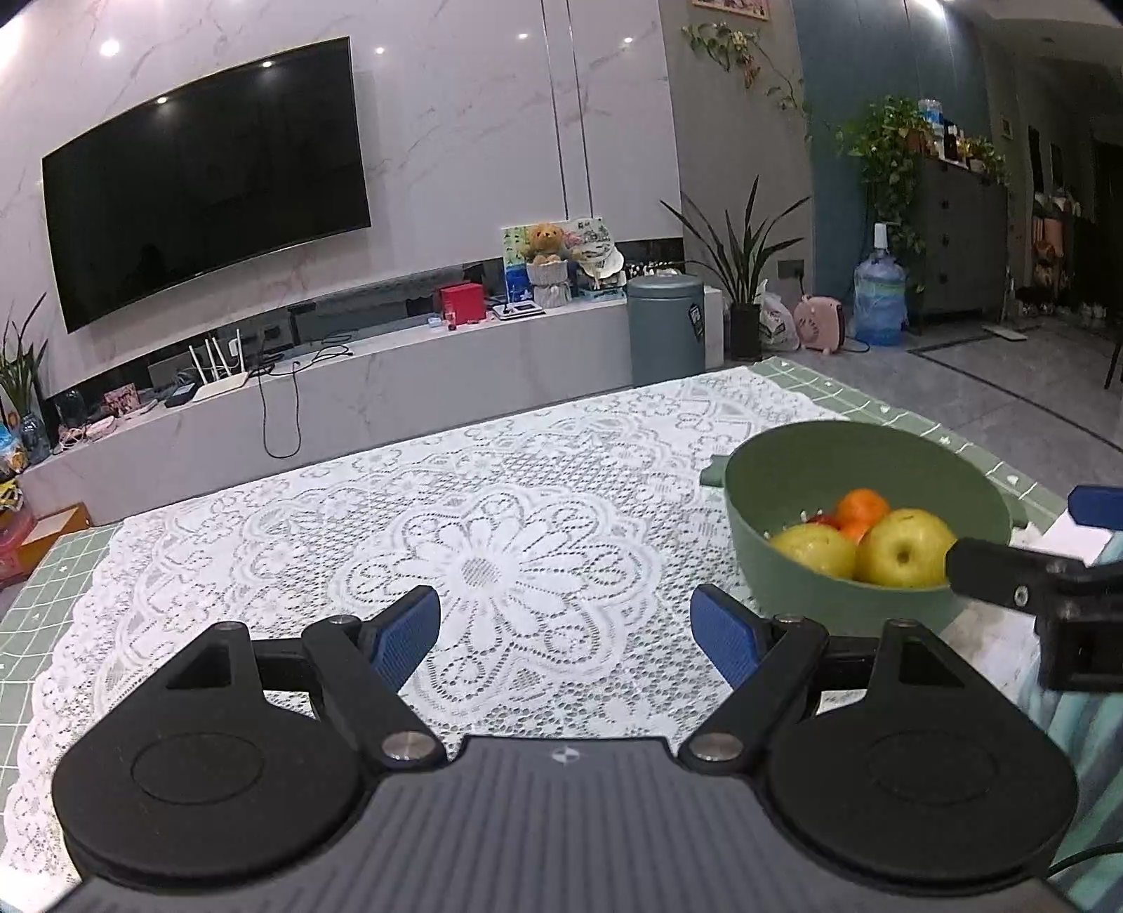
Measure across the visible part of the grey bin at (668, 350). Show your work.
Actual span ≈ 22.5 cm
Edge pixels: (629, 331), (700, 329)
Span in pixels = √((700 - 629)² + (331 - 329)²) = 71 px
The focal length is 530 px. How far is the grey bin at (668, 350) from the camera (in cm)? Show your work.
Depth = focal length × actual span / span in pixels = 530 × 22.5 / 71 = 168.0 cm
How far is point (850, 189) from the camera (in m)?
2.053
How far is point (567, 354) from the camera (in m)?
1.694
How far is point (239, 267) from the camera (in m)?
1.418
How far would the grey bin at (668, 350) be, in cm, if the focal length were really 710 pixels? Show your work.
Depth = focal length × actual span / span in pixels = 710 × 22.5 / 71 = 225.0 cm
